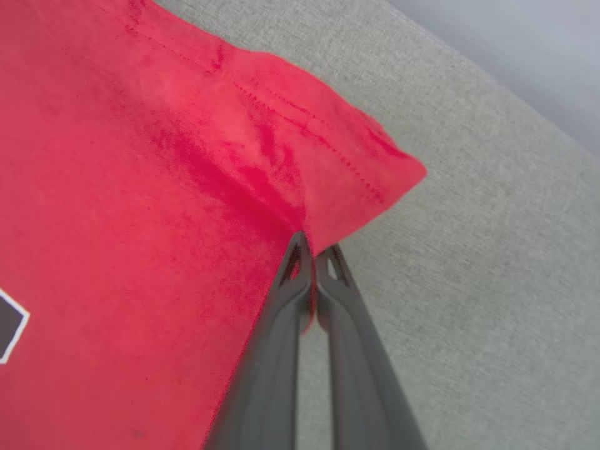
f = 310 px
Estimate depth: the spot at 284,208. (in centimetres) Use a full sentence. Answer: The estimated depth of the spot at 284,208 from the camera is 14.3 cm.
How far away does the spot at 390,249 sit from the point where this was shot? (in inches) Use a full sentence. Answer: Seen from the camera, the spot at 390,249 lies at a depth of 6.0 in.
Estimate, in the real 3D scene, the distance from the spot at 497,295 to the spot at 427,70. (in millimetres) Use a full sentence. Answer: The vector from the spot at 497,295 to the spot at 427,70 has a length of 128 mm.
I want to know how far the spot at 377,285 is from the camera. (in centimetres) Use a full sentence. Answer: The spot at 377,285 is at a depth of 15.2 cm.
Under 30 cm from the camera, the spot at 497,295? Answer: yes
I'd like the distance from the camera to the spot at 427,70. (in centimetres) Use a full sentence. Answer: In this image, the depth of the spot at 427,70 is roughly 15.4 cm.
